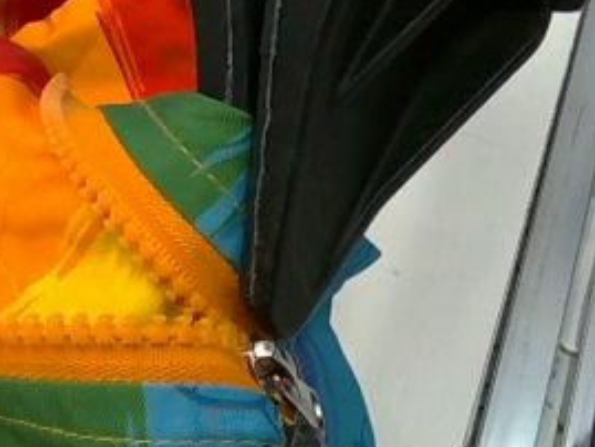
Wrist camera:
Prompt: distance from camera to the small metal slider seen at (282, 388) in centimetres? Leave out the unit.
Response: 12.8

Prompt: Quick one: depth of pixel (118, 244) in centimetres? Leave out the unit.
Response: 13.0

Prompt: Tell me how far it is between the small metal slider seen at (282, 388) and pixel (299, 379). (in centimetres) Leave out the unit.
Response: 0.8

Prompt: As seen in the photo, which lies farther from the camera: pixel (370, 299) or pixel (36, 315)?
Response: pixel (370, 299)

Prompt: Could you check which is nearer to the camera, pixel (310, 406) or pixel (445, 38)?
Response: pixel (310, 406)

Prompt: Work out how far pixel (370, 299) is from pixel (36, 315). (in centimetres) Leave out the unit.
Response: 19.5

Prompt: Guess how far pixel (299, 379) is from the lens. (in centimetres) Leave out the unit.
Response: 13.5

